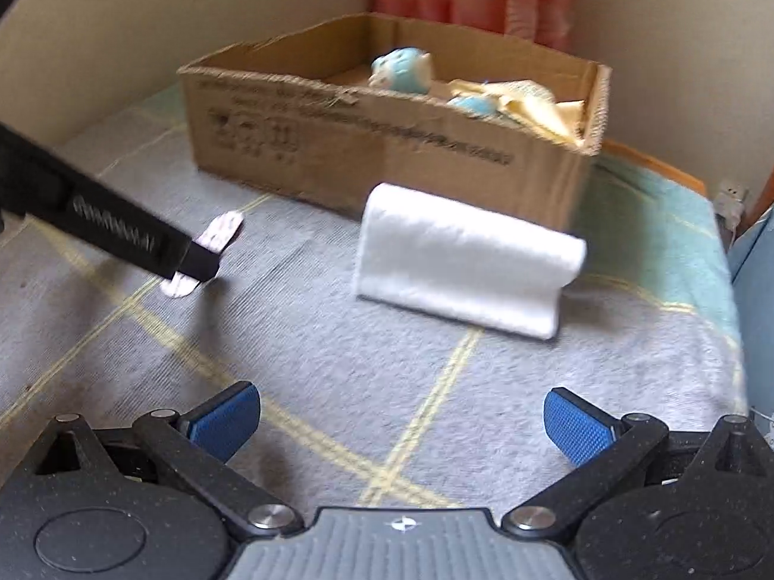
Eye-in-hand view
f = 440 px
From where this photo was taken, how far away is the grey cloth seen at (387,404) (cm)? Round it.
Somewhere near 17 cm.
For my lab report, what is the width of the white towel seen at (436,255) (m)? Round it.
I'd estimate 0.05 m.
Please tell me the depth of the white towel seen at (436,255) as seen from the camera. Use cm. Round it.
It's 19 cm away.
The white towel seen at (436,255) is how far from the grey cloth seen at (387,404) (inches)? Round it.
It's about 3 in.
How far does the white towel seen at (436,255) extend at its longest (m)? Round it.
Around 0.09 m, longest side.
